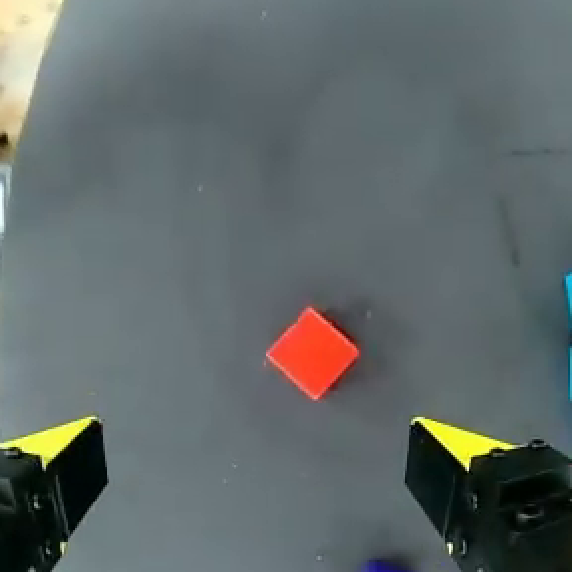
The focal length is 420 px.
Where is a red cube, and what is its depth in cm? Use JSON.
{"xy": [312, 352], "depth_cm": 17.6}
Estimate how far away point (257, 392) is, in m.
0.206
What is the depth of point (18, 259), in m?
0.251
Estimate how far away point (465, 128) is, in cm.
21.6
